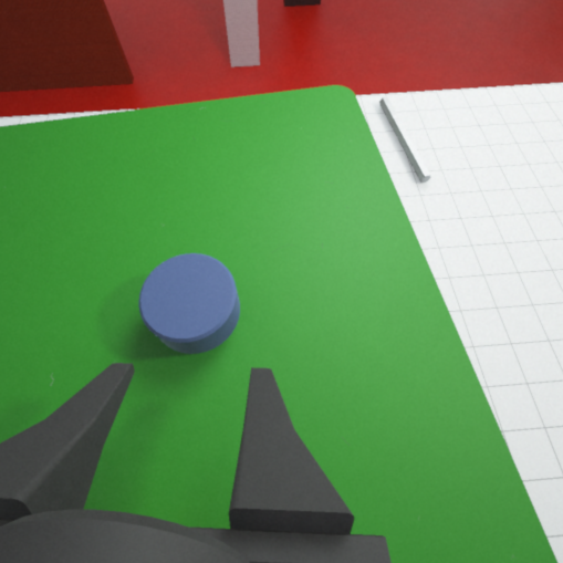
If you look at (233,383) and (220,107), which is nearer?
(233,383)

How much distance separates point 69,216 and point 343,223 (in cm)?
15.6

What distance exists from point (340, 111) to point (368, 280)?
129mm

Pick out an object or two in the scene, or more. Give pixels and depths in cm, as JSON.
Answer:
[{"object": "cylinder", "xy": [190, 303], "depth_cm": 14.5}]

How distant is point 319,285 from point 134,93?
139.8 centimetres

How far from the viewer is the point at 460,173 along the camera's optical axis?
21.1 centimetres

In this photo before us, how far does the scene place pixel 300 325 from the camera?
16.4cm

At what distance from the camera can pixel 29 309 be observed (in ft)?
0.54

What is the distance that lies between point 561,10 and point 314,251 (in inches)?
83.94

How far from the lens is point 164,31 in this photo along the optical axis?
1.42 meters

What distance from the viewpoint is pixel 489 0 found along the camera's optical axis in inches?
60.46

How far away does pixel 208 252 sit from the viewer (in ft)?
0.59

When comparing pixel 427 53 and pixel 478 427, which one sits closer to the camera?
pixel 478 427

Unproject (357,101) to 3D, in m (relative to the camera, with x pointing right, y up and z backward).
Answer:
(0.053, 0.125, -0.236)

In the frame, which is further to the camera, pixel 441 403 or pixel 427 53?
pixel 427 53

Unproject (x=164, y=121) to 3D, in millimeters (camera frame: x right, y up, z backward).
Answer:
(-79, 108, -226)

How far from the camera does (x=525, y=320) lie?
6.67 inches

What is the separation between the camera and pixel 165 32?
4.641 ft
